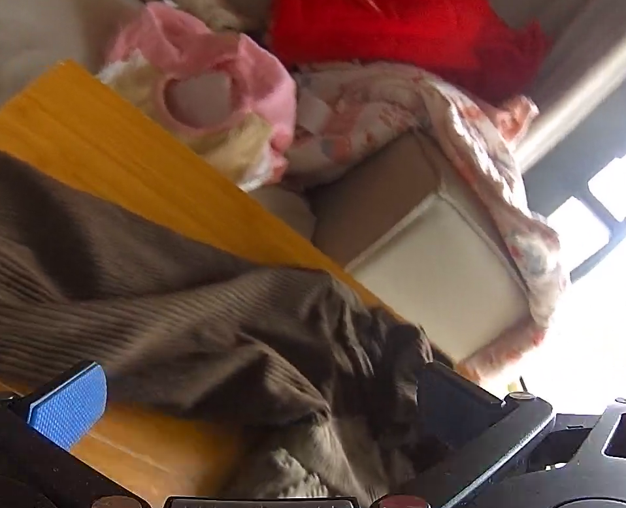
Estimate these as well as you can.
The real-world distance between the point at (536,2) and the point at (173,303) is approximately 1325 mm.
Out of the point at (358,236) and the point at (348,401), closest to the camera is the point at (348,401).
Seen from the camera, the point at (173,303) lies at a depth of 209 mm.
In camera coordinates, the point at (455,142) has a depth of 577 mm.
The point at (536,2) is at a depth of 1105 mm.
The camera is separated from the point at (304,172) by 661 mm.
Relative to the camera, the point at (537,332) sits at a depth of 567 mm.
